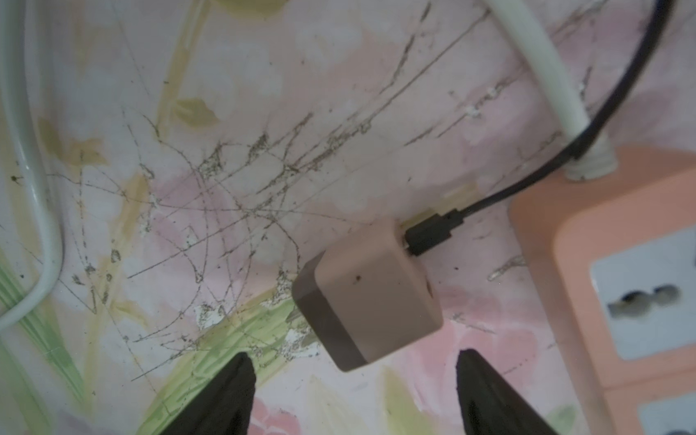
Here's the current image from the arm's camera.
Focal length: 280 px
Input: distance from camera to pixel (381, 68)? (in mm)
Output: 100 mm.
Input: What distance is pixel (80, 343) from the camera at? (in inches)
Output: Estimated at 7.0 in.
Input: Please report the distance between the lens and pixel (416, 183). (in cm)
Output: It's roughly 10.9 cm from the lens.
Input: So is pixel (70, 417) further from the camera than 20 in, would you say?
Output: Nope
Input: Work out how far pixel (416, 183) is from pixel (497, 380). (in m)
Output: Just about 0.066 m.
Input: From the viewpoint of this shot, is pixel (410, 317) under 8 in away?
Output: Yep
